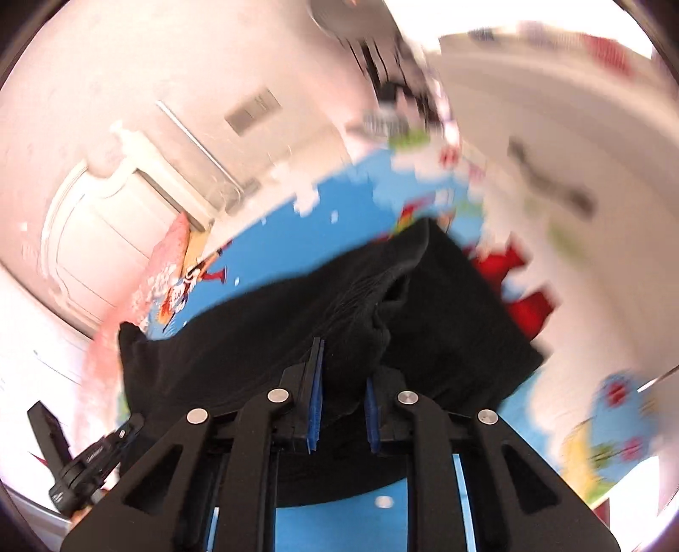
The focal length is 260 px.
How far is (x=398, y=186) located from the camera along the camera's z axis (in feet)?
1.206

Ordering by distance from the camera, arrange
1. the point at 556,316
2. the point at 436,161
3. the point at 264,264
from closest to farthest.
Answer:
the point at 556,316, the point at 436,161, the point at 264,264

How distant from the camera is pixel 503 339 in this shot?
6.59 inches

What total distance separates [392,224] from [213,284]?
37.0cm

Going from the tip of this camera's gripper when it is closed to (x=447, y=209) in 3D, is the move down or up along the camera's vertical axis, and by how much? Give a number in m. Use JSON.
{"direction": "up", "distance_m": 0.127}

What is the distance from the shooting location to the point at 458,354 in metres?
0.167

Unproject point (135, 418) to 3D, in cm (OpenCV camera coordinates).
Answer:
(-24.5, 16.2, 20.6)

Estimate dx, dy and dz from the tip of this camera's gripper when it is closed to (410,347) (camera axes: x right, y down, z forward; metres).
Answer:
(0.047, 0.009, 0.047)

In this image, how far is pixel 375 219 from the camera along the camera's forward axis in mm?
351

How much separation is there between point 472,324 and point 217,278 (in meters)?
0.472

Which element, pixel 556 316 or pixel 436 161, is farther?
pixel 436 161

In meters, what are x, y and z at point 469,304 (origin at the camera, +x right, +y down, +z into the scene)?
(0.099, 0.017, 0.186)

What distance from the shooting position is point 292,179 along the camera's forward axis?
25.94 inches

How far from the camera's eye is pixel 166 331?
1.678ft

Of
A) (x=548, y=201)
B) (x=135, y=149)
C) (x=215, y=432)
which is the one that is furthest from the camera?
(x=135, y=149)

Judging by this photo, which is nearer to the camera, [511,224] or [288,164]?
[511,224]

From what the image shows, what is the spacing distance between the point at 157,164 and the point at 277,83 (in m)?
0.474

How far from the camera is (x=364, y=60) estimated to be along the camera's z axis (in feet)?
1.623

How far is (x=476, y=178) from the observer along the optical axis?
0.300m

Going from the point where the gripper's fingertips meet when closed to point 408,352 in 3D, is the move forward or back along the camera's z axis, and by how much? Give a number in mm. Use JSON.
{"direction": "forward", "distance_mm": 45}

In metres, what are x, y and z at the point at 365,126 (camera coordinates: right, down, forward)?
(0.055, -0.354, 0.520)

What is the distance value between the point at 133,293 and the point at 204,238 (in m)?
0.475

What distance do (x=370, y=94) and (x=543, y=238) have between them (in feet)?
2.386

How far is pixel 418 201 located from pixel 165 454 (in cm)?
35.5

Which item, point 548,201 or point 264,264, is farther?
point 264,264

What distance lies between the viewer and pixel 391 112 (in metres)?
0.486

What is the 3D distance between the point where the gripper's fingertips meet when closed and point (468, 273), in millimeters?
132
